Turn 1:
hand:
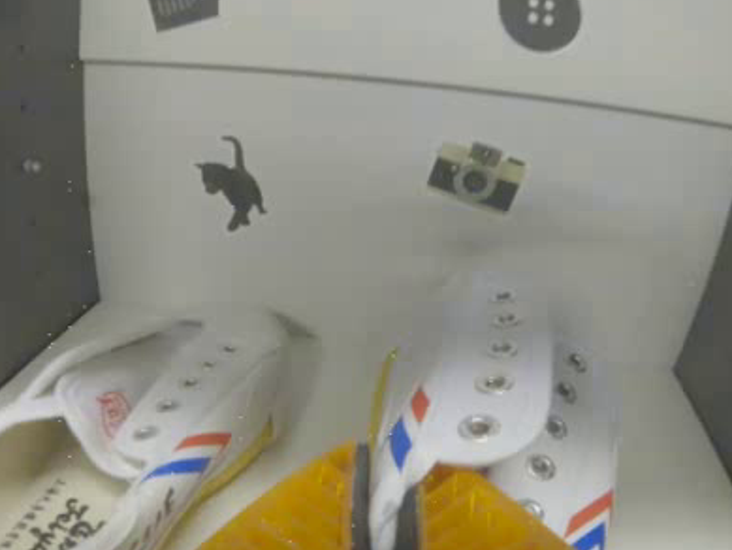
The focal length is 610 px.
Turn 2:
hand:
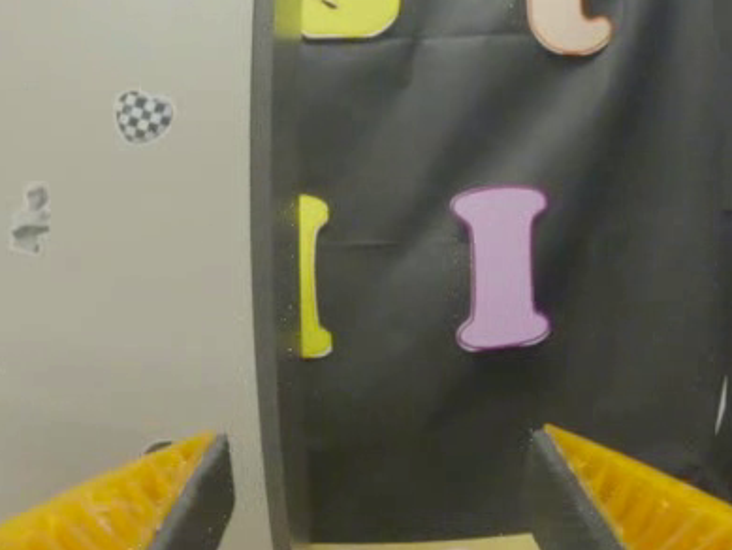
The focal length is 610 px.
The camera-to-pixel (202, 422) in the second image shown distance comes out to 0.441m.
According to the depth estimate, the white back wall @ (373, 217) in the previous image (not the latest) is 0.278m from the camera.
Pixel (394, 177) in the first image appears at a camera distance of 0.268m.
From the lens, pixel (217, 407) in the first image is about 0.204m away.
